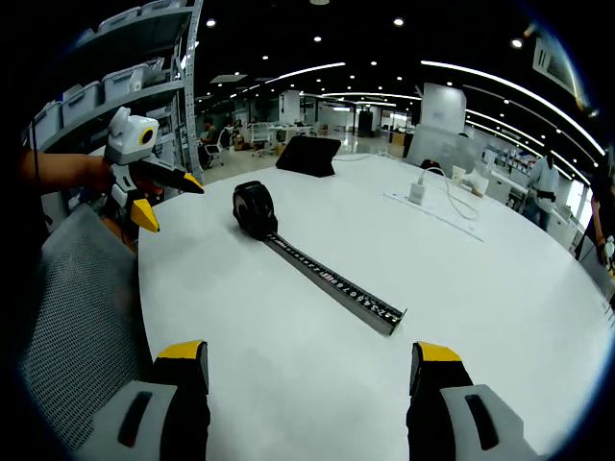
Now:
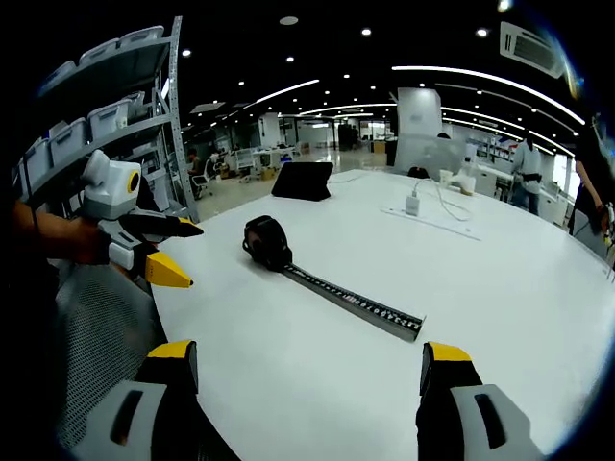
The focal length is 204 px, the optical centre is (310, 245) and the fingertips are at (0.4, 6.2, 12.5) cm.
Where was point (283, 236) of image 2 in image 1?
[270, 203]
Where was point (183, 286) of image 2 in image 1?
[151, 230]
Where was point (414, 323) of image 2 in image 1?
[392, 315]
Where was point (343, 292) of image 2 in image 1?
[321, 268]
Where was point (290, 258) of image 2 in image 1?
[275, 228]
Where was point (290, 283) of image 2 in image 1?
[269, 253]
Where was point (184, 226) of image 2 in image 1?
[187, 182]
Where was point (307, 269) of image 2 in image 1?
[290, 241]
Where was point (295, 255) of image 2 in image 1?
[282, 226]
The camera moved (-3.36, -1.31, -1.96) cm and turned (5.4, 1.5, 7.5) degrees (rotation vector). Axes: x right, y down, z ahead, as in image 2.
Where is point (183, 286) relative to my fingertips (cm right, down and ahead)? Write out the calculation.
Same point in image 1: (151, 230)
Lens distortion: too large to triangulate
Depth by eye ≈ 15.5 cm
Right of the camera ≈ -11.5 cm
Down from the camera ≈ 3.7 cm
Offset = (right, down, depth) - fingertips = (-11.5, 3.7, 15.5) - (0.4, 6.2, 12.5) = (-11.9, -2.5, 3.0) cm
Between the fingers? no
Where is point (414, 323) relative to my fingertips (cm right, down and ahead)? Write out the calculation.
Same point in image 1: (392, 315)
Lens distortion: too large to triangulate
Depth by eye ≈ 20.8 cm
Right of the camera ≈ 12.4 cm
Down from the camera ≈ 9.3 cm
Offset = (right, down, depth) - fingertips = (12.4, 9.3, 20.8) - (0.4, 6.2, 12.5) = (12.0, 3.1, 8.3) cm
Between the fingers? no
